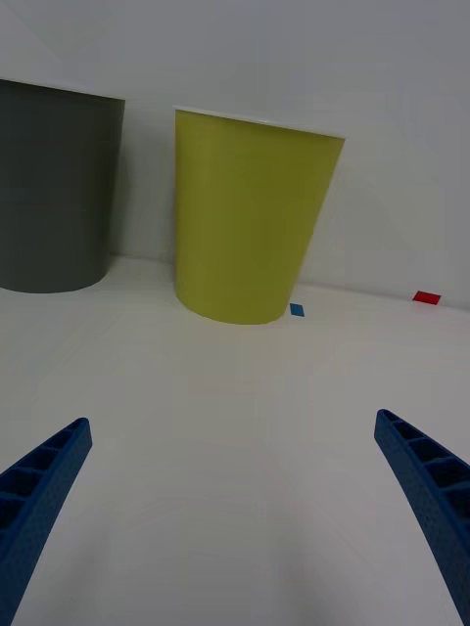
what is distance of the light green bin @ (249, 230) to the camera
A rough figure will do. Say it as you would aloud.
forty-two centimetres
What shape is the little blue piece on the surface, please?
Roughly square
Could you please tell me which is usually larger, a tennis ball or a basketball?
A basketball
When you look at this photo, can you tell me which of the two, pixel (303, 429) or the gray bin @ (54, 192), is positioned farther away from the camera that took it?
the gray bin @ (54, 192)
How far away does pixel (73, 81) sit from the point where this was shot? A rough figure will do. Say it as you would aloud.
fifty-one centimetres
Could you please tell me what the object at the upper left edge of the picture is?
It is a dark grey container that looks like a bin or cup.
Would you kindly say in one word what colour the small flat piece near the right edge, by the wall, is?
Red
